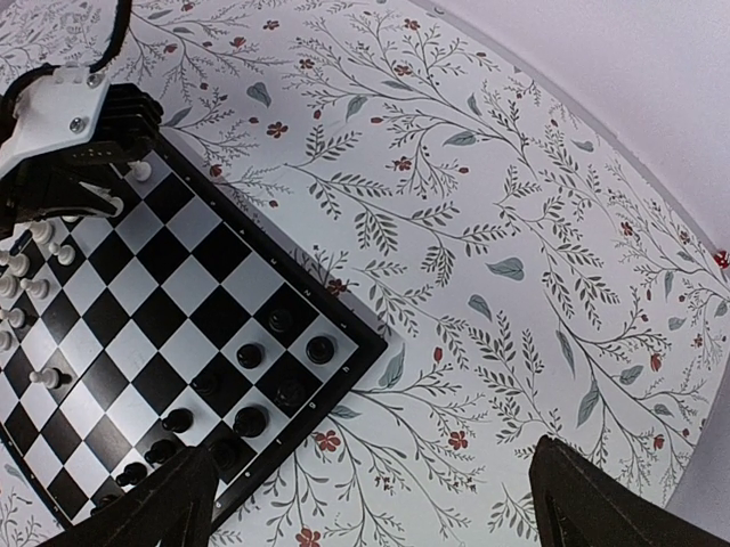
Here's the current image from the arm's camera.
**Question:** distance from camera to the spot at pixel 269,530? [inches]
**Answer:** It's roughly 8.7 inches from the lens.

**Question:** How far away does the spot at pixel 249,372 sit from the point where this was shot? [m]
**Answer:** It's roughly 0.234 meters from the lens.

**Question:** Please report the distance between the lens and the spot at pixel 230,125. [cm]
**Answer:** Estimated at 29.9 centimeters.

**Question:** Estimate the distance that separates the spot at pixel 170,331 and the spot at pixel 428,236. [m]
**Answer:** roughly 0.195 meters

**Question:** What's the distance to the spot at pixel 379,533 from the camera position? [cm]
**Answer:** The depth is 22.6 centimeters.

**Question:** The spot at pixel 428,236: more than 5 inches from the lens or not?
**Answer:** yes

